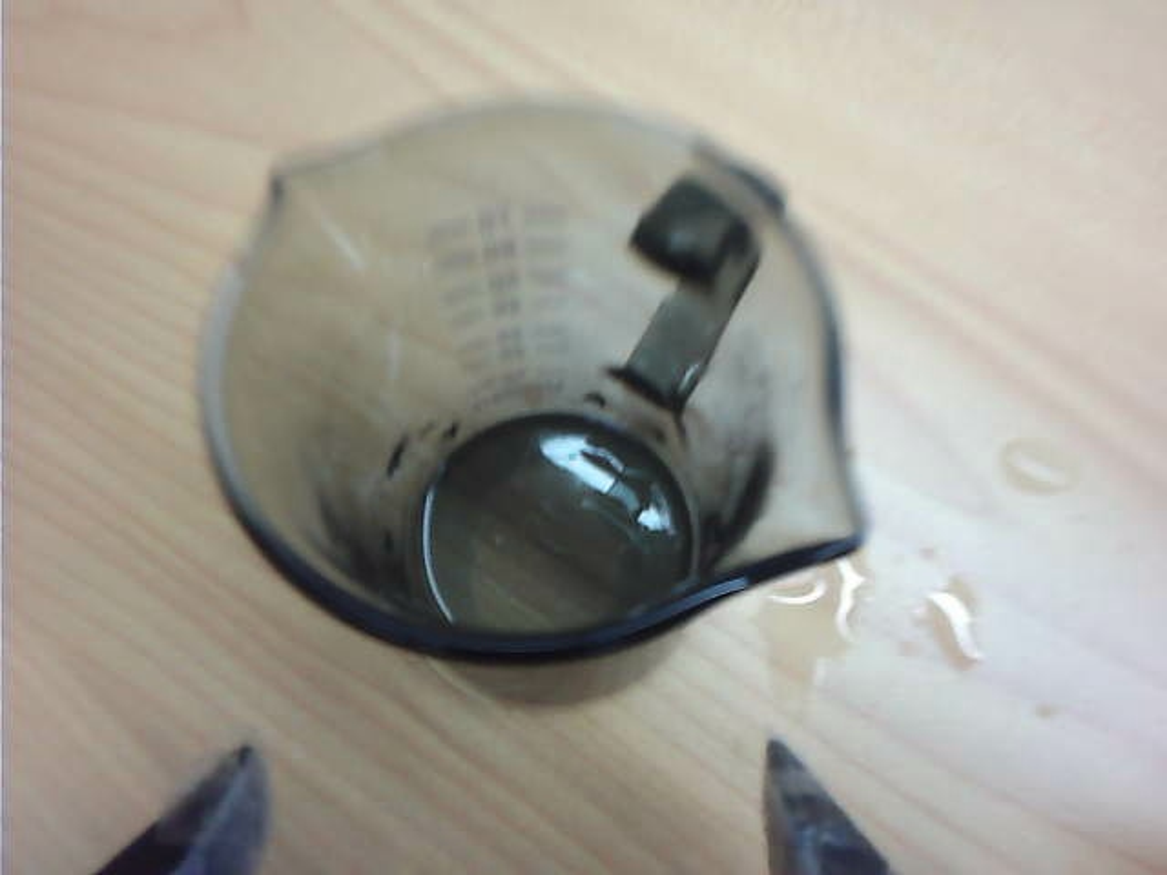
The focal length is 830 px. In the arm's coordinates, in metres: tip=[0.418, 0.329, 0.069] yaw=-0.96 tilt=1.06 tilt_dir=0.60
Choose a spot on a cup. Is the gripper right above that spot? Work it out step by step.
Cup: at (531, 403)
Spot straight below the gripper: (528, 785)
Error right in the image ≈ -0.003 m
Error up in the image ≈ 0.059 m
Image right, in the arm's axes = (cos(yaw), sin(yaw)) = (cos(-0.96), sin(-0.96)) = (0.574, -0.819)
Image up, in the arm's axes = (-sin(yaw), cos(yaw)) = (0.819, 0.574)
Move = error right · image right + error up · image up = -0.003 · (0.574, -0.819) + 0.059 · (0.819, 0.574) = (0.047, 0.036) m
Goal = tip + move = (0.418, 0.329) + (0.047, 0.036) = (0.465, 0.365) m
Length of the move = √(0.047² + 0.036²) = 0.059 m
Lined up (within 0.02 m)? 0.059 ≥ 0.02, so no
